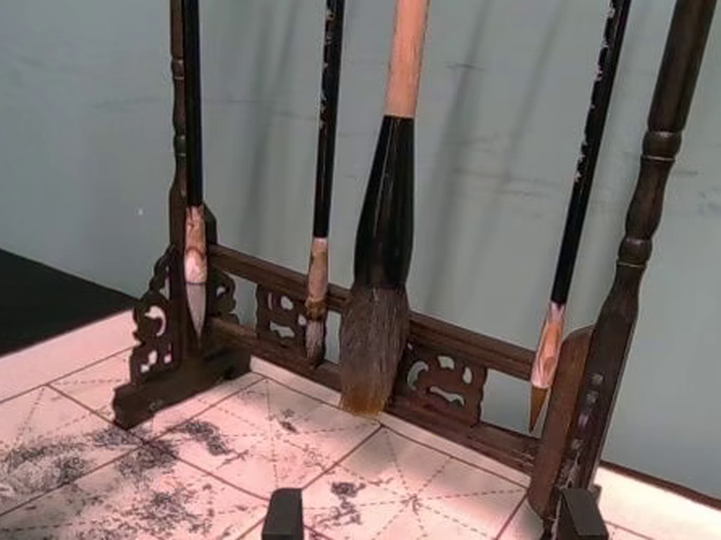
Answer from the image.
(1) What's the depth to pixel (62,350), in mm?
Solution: 470 millimetres
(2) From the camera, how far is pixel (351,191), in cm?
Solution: 46.0 centimetres
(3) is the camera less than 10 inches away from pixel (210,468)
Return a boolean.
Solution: False
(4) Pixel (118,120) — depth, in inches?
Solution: 21.5 inches
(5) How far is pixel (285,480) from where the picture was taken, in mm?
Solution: 345 millimetres
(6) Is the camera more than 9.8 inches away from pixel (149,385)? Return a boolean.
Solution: True
